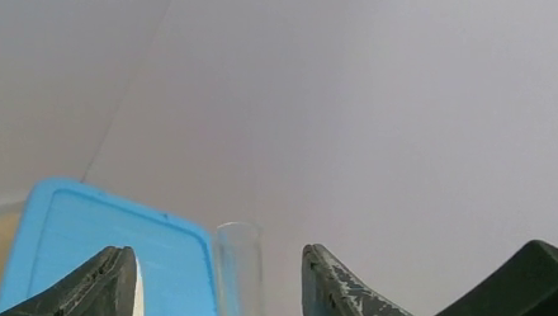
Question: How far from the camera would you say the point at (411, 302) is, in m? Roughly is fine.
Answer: Around 0.71 m

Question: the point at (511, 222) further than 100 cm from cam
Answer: No

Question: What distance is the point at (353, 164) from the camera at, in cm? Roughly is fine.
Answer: Around 73 cm

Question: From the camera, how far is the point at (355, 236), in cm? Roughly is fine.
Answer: Around 74 cm

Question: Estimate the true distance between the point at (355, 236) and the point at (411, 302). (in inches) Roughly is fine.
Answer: Around 4 in

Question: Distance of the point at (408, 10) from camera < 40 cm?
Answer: No

